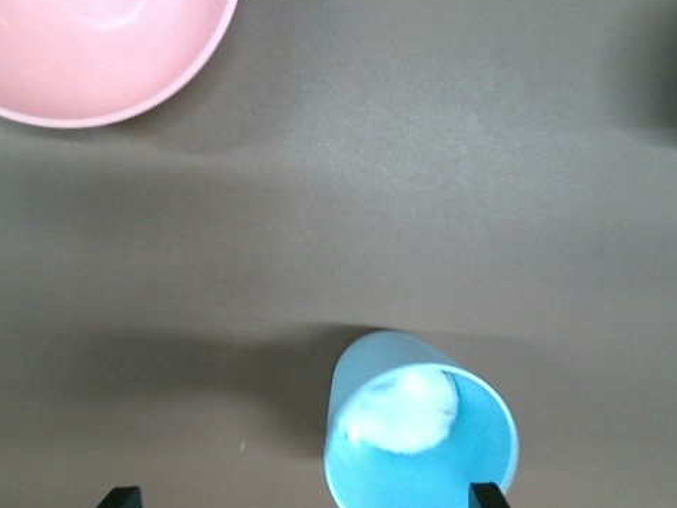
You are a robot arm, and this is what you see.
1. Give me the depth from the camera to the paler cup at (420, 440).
25.9 centimetres, roughly.
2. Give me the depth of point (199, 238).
26.4 centimetres, roughly.
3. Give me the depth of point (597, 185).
27.7 centimetres, roughly.
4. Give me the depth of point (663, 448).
30.4 centimetres, roughly.
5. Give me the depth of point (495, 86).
26.6 centimetres, roughly.
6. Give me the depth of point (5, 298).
26.1 centimetres, roughly.
